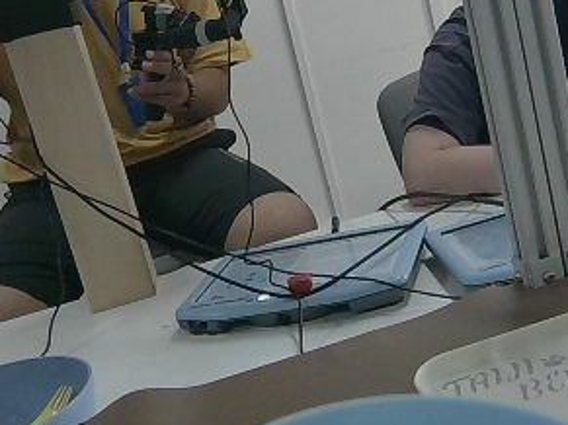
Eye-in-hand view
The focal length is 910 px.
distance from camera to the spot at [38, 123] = 48.9 inches
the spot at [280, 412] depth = 25.2 inches
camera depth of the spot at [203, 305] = 44.2 inches
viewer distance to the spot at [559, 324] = 24.9 inches
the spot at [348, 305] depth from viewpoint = 40.6 inches
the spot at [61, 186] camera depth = 49.2 inches
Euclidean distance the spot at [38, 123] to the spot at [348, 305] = 20.0 inches
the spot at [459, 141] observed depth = 55.1 inches
